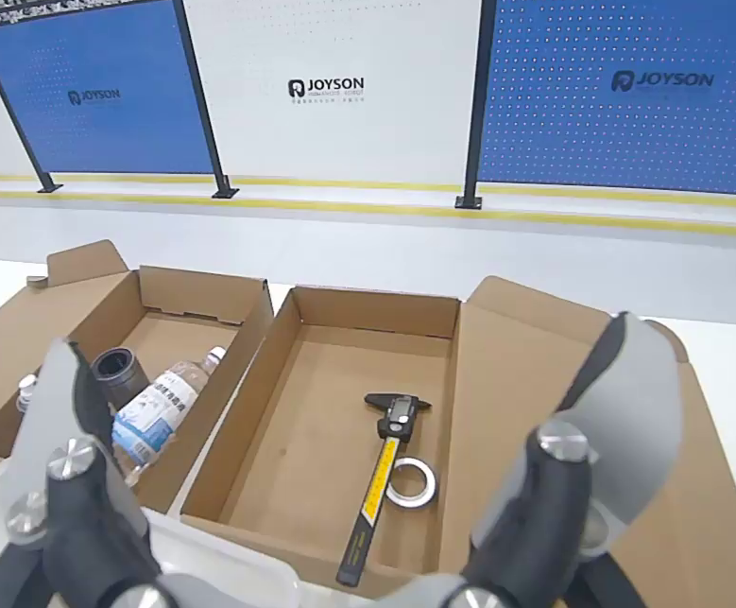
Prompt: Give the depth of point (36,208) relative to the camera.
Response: 115.0 in

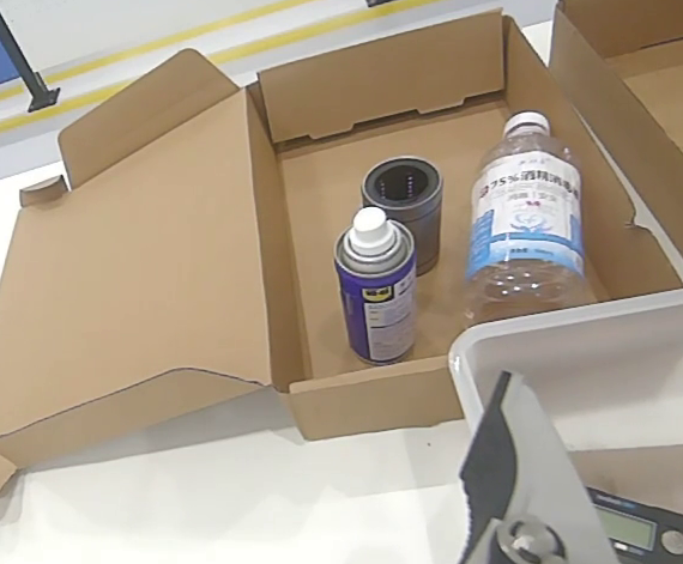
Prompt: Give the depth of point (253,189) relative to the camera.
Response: 16.8 in

